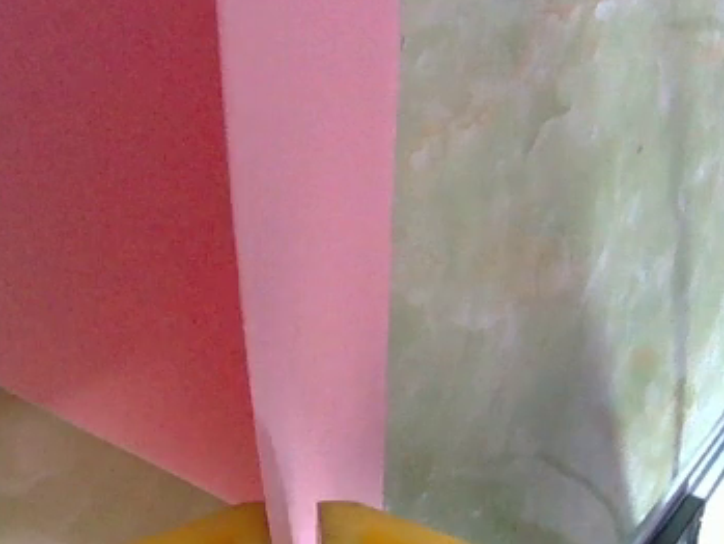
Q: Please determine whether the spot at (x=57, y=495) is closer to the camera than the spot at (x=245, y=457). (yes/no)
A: no
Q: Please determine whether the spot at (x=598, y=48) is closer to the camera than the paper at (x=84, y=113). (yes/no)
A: no
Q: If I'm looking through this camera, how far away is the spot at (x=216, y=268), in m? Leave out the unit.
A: 0.078
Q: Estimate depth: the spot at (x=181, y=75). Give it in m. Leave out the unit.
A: 0.072
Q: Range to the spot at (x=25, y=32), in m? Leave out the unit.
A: 0.075
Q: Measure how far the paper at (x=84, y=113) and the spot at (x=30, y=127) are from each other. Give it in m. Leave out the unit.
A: 0.007
